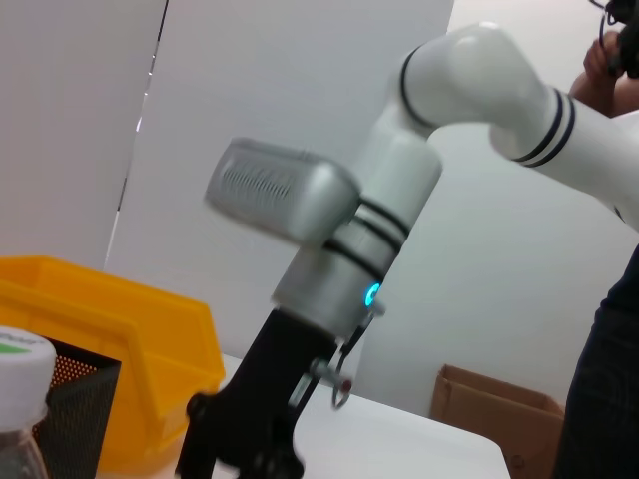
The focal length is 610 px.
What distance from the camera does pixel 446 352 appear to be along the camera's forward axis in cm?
262.8

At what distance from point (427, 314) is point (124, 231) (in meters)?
1.915

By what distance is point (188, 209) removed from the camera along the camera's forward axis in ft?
2.931

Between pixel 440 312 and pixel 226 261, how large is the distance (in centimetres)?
188.0

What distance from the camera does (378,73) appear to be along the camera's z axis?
2.816 ft

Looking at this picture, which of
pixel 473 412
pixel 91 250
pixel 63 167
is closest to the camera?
pixel 63 167

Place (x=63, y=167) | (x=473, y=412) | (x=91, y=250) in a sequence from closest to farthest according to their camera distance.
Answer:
(x=63, y=167), (x=91, y=250), (x=473, y=412)

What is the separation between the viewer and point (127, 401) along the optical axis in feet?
1.480

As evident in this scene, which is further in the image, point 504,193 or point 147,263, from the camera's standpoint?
point 504,193

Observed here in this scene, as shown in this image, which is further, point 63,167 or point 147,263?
point 147,263

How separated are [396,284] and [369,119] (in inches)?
71.88

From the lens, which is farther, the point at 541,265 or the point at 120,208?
the point at 541,265

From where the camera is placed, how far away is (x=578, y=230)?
8.463 feet

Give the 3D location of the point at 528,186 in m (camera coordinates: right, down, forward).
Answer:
(0.906, -0.237, 2.571)

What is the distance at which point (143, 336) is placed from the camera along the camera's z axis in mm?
584

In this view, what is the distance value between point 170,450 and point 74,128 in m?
0.419

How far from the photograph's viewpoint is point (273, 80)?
0.874 metres

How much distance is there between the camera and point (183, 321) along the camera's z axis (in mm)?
577

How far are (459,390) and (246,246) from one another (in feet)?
5.896

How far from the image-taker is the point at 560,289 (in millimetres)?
2600

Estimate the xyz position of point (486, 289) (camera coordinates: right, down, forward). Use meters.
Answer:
(0.743, 0.204, 2.609)

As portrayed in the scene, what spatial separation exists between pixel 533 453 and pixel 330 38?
6.889 feet

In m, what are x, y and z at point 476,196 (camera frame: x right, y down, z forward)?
(0.694, -0.196, 2.582)
